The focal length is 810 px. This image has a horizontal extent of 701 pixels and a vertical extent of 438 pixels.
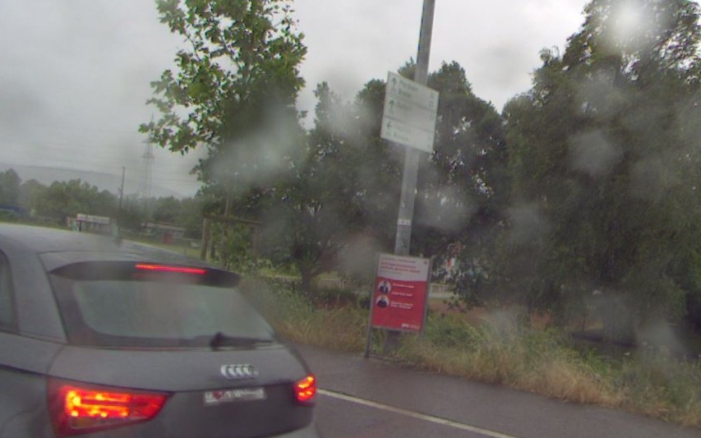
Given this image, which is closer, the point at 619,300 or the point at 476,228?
the point at 619,300

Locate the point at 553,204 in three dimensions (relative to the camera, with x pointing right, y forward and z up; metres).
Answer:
(9.56, 37.30, 0.70)

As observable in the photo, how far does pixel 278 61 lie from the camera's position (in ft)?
41.6

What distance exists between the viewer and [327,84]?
162 ft

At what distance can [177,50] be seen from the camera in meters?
13.4

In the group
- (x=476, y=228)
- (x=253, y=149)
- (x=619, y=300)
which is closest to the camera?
(x=253, y=149)

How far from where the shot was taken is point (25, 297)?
10.9 ft

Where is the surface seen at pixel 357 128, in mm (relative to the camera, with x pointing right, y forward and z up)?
(488, 45663, 4807)

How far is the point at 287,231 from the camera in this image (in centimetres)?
4473

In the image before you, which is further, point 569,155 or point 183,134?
point 569,155

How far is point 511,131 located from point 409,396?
2922 cm

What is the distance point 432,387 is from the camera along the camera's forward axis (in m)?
8.44

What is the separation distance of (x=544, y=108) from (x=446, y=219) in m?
10.2

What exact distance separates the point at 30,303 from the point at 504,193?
37.2m

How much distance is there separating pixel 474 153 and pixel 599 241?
1082 cm

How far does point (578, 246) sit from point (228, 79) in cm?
2410

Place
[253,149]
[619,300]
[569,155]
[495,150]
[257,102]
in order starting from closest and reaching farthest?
[257,102]
[253,149]
[569,155]
[619,300]
[495,150]

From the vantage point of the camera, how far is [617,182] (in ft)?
111

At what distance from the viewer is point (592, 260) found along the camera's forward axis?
114ft

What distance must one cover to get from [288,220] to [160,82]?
31037 mm

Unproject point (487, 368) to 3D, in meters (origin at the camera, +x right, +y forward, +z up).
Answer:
(1.58, 9.05, -1.63)

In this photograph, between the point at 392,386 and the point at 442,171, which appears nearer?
the point at 392,386

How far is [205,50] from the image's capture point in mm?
13301
